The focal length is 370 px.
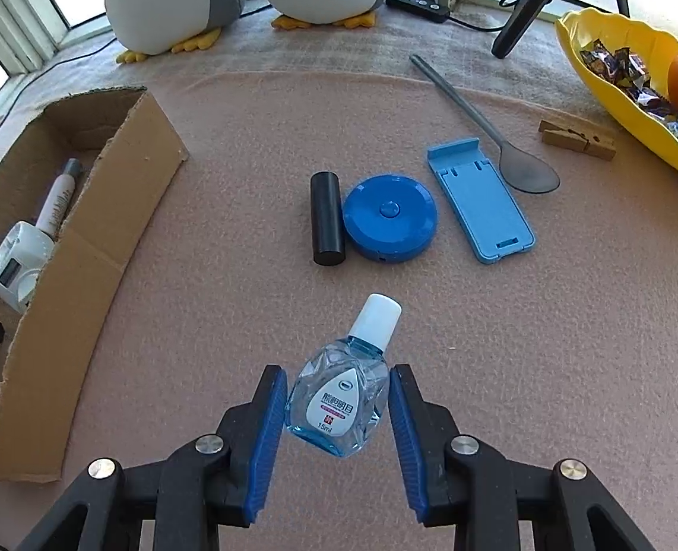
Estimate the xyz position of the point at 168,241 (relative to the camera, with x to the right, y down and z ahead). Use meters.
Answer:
(-0.109, -0.022, 0.216)

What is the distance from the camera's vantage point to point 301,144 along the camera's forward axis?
0.234 meters

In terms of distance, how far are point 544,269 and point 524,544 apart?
0.145m

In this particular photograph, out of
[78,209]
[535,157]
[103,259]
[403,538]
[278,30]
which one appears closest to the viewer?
[403,538]

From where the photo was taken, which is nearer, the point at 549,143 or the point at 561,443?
the point at 561,443

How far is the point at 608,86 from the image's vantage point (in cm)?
16.8

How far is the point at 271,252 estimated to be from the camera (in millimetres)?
203

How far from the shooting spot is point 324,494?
0.148m

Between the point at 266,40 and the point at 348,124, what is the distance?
0.552 ft

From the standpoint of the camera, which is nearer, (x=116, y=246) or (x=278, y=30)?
(x=116, y=246)

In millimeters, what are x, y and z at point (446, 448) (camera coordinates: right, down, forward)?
(25, 40, 76)

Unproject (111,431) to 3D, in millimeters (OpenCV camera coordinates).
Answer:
(-133, 91, 170)

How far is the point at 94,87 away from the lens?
339 millimetres

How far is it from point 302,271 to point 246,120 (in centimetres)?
13.7

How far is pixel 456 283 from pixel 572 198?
0.101 meters

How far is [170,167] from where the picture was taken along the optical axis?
229 mm

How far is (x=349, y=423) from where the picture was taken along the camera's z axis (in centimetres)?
10.7

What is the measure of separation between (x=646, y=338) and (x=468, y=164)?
5.94 inches

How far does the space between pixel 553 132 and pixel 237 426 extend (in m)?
0.245

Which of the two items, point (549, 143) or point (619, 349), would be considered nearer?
point (619, 349)

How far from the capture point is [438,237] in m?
0.194

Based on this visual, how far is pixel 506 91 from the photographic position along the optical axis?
24.0 cm

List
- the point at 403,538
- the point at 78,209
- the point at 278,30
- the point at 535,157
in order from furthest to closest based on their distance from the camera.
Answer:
the point at 278,30 > the point at 535,157 > the point at 78,209 > the point at 403,538
